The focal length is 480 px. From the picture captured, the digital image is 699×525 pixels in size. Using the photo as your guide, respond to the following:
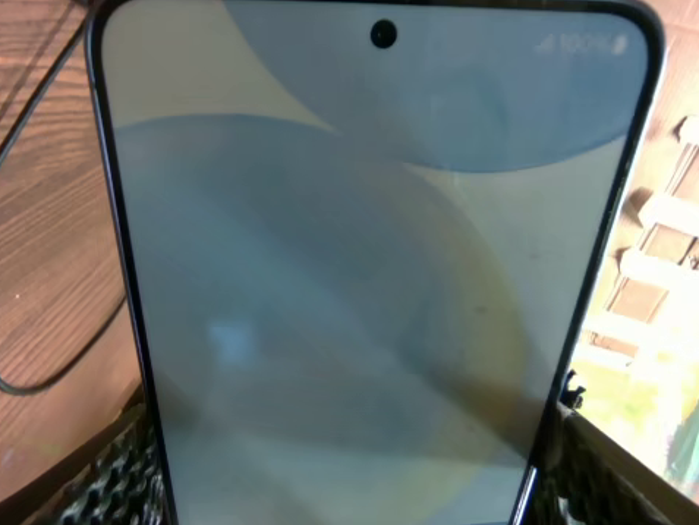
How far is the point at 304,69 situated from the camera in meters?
0.07

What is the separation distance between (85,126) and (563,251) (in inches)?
13.36

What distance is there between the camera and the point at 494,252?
0.256ft

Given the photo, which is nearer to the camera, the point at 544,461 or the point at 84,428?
the point at 544,461

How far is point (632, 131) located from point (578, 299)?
27mm

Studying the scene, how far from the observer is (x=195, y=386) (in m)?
0.09

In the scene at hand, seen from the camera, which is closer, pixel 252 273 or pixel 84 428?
pixel 252 273

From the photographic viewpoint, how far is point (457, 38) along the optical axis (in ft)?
0.21

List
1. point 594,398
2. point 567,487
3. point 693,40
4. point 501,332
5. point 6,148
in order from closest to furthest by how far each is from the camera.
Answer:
point 567,487, point 501,332, point 6,148, point 693,40, point 594,398

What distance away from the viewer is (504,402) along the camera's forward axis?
8.9cm

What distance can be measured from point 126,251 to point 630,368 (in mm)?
1178

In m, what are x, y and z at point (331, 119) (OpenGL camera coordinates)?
(-0.003, 0.021, -0.069)

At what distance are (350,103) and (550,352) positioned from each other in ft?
0.18

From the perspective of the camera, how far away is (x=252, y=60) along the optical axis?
0.216ft

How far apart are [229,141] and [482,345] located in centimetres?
5.5

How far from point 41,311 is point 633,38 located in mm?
361

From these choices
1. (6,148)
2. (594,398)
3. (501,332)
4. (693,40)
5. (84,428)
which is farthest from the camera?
(594,398)

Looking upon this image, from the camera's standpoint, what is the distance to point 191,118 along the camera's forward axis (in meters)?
0.07

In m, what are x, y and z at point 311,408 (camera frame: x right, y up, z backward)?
(-0.007, -0.028, -0.091)

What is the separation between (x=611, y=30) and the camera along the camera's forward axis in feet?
0.21

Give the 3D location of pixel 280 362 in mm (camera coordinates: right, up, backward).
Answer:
(-13, -18, -86)

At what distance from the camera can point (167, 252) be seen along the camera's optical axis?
0.08 meters

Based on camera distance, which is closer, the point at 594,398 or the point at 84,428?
the point at 84,428
